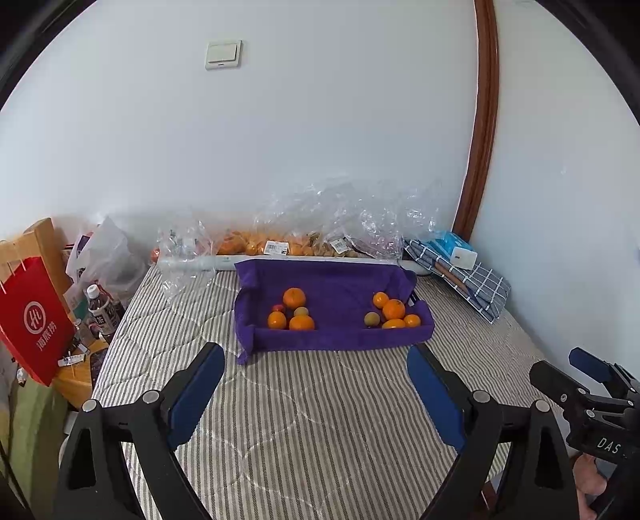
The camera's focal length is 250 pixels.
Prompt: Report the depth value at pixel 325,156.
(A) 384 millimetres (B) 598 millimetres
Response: (B)

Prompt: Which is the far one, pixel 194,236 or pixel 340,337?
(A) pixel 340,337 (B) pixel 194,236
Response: (B)

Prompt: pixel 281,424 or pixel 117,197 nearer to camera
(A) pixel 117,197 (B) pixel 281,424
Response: (B)

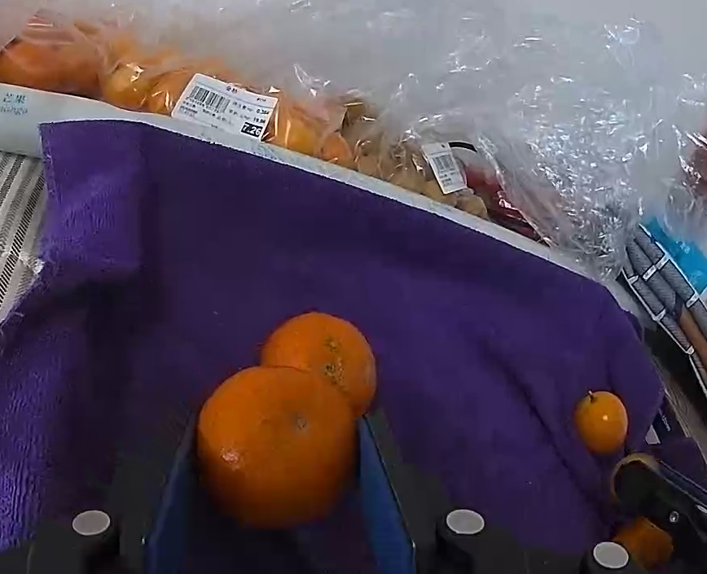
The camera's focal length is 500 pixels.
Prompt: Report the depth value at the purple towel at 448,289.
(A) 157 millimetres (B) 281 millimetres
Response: (B)

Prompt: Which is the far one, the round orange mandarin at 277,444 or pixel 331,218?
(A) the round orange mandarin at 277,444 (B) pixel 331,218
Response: (B)

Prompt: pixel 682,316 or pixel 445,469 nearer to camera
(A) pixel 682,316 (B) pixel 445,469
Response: (B)

